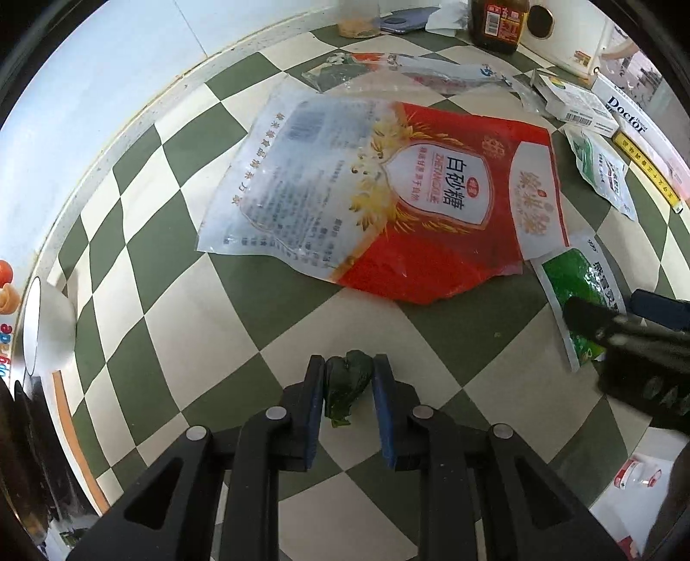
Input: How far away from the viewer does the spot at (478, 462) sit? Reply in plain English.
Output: That's 58mm.
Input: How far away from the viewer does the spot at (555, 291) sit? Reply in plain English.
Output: That's 142mm.
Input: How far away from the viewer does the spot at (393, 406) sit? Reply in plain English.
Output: That's 80mm.
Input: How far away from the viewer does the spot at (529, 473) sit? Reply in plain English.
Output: That's 44mm.
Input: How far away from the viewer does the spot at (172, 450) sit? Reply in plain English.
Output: That's 54mm.
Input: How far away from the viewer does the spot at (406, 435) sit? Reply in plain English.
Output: That's 67mm.
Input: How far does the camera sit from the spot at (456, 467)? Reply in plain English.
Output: Approximately 49mm.
